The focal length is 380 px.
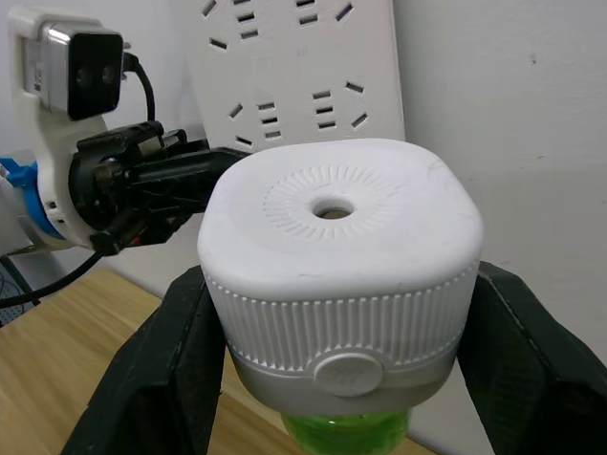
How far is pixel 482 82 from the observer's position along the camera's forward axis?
0.171 m

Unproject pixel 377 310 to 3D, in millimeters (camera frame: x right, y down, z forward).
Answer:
(12, 14, 63)

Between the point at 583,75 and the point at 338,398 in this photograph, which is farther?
the point at 583,75

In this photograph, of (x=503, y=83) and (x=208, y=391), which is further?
(x=503, y=83)

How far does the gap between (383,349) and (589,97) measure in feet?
0.510

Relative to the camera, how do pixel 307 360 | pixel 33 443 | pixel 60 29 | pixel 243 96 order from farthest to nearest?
pixel 33 443 → pixel 243 96 → pixel 60 29 → pixel 307 360

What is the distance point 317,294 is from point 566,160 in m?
0.166

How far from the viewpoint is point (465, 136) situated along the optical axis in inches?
7.40

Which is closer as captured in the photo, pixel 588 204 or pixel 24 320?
pixel 588 204

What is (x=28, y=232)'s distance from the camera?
0.649 feet

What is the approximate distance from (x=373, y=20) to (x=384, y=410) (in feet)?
0.474

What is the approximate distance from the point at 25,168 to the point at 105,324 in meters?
0.359

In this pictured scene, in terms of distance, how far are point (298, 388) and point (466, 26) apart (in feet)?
0.550

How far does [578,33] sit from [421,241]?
14.2 cm

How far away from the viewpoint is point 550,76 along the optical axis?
0.157 meters

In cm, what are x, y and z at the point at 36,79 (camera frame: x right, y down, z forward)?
(-11.1, -6.1, 15.3)

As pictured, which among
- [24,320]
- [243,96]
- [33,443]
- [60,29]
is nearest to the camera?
[60,29]

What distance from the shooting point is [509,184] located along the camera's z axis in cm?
18.9

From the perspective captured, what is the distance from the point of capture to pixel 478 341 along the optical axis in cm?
7.7

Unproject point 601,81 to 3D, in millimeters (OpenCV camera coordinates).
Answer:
(121, -59, 148)

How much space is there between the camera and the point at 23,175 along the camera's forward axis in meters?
0.184

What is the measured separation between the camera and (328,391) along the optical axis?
2.82 inches

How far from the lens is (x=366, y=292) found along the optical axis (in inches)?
2.40
